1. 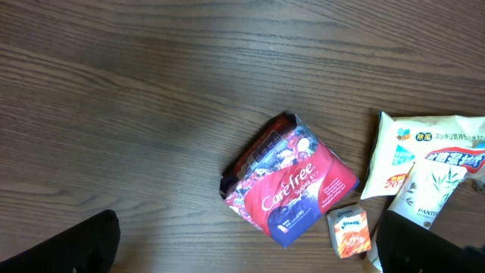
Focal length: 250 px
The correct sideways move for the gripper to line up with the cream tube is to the right.
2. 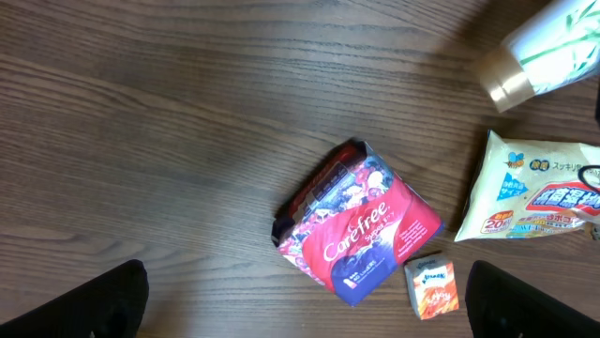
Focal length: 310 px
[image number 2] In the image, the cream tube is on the right.
